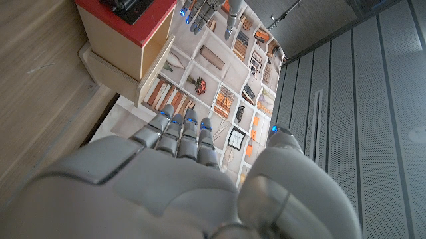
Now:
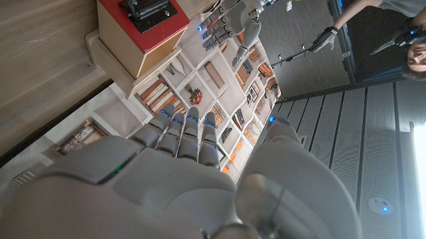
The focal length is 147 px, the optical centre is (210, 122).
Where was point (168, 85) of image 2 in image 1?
[171, 83]
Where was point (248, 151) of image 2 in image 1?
[266, 124]
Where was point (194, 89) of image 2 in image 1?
[196, 79]
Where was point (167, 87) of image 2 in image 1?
[170, 86]
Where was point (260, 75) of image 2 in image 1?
[258, 42]
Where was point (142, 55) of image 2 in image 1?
[140, 49]
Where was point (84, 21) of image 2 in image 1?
[71, 36]
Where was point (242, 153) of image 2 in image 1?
[261, 127]
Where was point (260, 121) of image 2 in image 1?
[271, 90]
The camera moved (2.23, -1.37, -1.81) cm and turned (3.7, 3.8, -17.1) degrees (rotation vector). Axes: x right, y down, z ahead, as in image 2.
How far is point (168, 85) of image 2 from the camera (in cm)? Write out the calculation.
Same point in image 1: (171, 83)
Lens distortion: small
Corrected for the turn = (171, 83) rotated by (-3.7, -3.8, 17.1) degrees = (173, 81)
Shift in x = 173 - 168 = 5 px, too small to triangulate
Estimated depth ~ 71.5 cm
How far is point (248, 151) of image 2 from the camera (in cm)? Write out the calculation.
Same point in image 1: (266, 124)
Lens distortion: small
Corrected for the turn = (266, 124) rotated by (-3.7, -3.8, 17.1) degrees = (251, 148)
Shift in x = 251 - 248 = 3 px, too small to triangulate
Estimated depth ~ 104.7 cm
